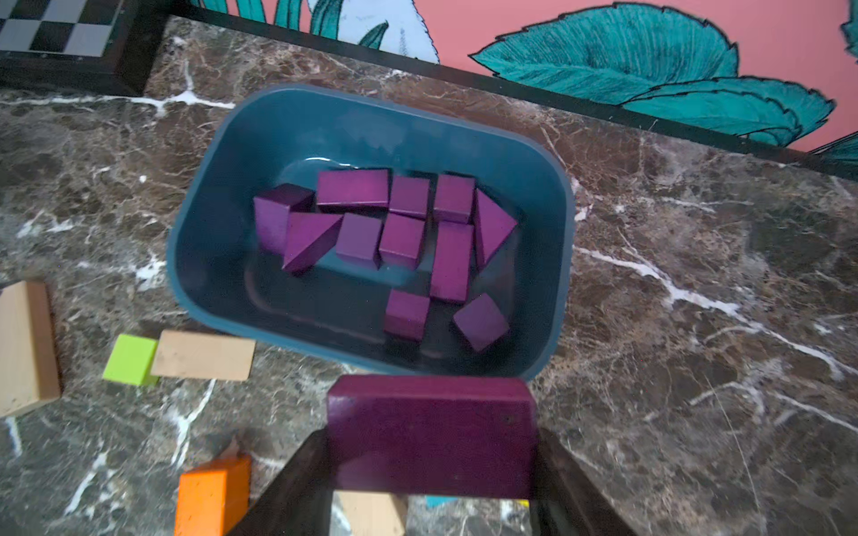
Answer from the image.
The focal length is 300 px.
Using the wrist camera's axes, express the position of the orange block at (x=212, y=486) relative to the purple brick at (x=451, y=269) as left/right, up/down and forward/back distances. I need it in centimeters. Use signs: + is right and down and forward. (-15.2, 12.7, -4.6)
Could you work out how the purple cube at (x=481, y=322) must move to reach the orange block at (x=212, y=486), in terms of the camera's left/right, up/down and forward/back? I need it in centimeters. Use signs: + is right and down and forward. (-17.1, 9.2, -2.1)
Is the purple brick at (x=451, y=269) too wide for gripper fingers that max out at 6 cm? Write 1 for yes and 0 for no. 0
Is the purple cube at (x=481, y=322) narrow enough for the robot's fingers, which open to 6 cm? Write 1 for yes and 0 for no. 1
